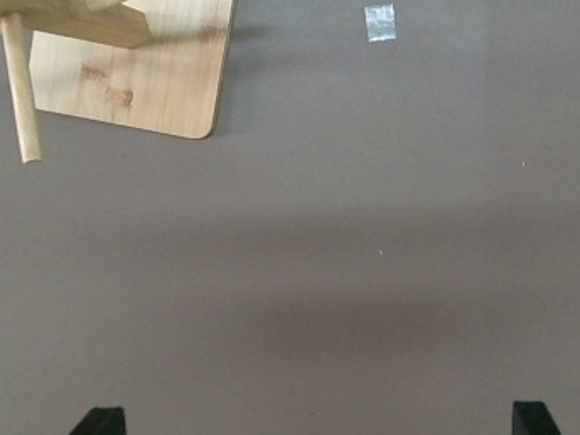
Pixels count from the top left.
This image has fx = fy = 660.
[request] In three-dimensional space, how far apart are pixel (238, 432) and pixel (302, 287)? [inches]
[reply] 5.9
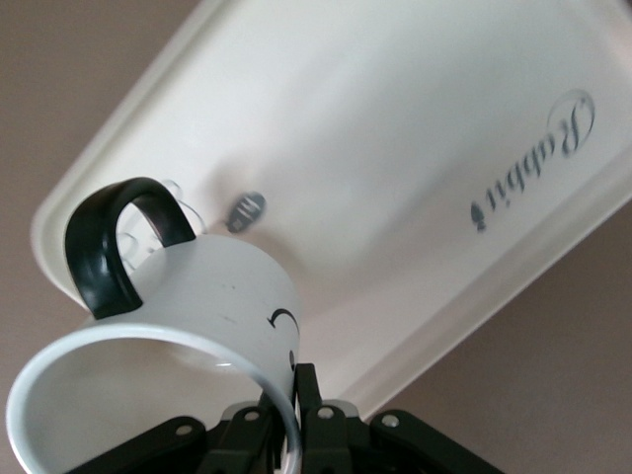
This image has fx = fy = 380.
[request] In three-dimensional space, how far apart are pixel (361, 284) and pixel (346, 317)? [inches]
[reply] 0.9
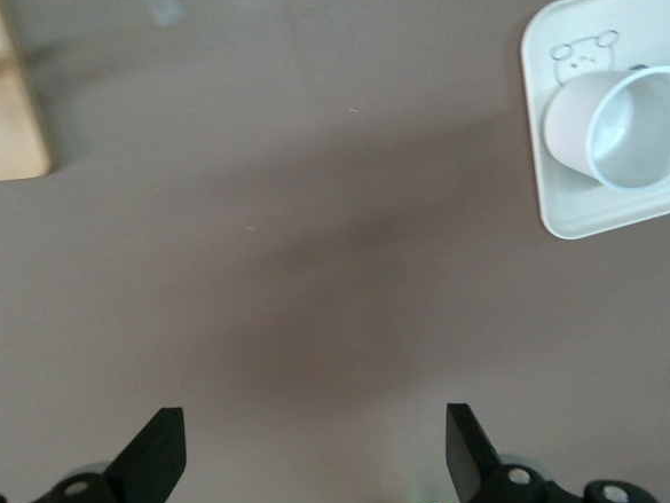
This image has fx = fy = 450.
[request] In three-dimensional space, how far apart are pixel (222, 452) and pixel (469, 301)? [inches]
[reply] 13.4
